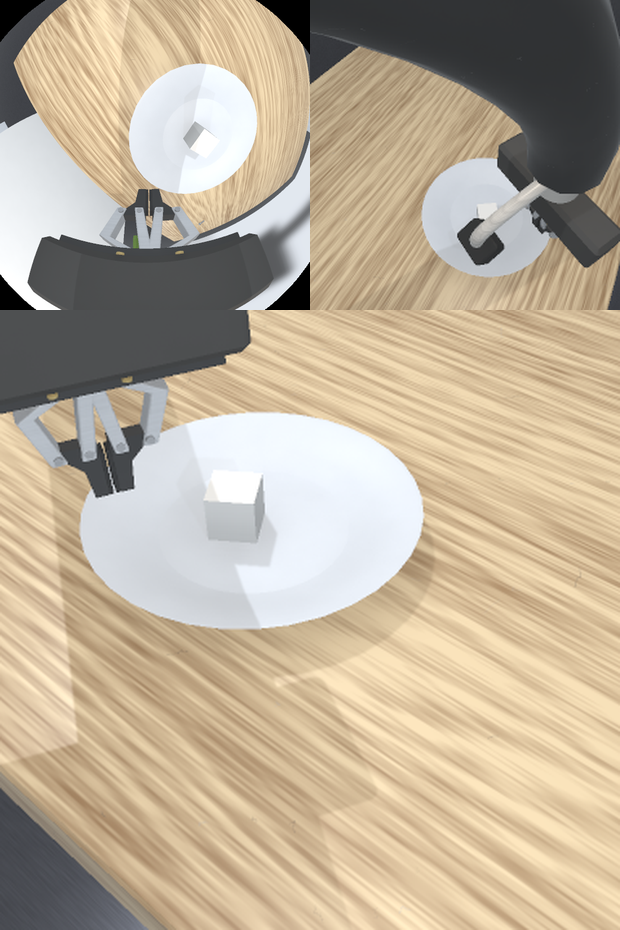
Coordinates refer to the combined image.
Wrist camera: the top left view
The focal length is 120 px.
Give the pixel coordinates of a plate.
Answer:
(175, 117)

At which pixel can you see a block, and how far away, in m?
(200, 140), 0.132 m

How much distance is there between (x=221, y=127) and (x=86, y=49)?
0.215m

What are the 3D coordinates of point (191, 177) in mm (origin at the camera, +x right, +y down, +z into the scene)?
(63, 39, 197)

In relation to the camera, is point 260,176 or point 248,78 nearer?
point 248,78

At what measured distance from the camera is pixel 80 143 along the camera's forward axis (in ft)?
0.514

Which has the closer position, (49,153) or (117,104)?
(117,104)

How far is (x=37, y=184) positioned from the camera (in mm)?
263

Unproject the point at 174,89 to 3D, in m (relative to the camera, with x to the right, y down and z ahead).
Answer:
(0.022, -0.074, 0.118)

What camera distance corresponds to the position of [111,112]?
0.456 feet

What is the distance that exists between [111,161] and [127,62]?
0.144m

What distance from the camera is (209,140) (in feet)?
0.435

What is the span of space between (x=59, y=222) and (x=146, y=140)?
17.82 inches

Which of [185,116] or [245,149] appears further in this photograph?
[245,149]

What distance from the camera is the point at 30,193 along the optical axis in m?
0.219

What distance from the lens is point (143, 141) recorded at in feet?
0.489

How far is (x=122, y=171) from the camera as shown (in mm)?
190

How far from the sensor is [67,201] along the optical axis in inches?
14.40

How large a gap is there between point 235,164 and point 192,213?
0.614ft
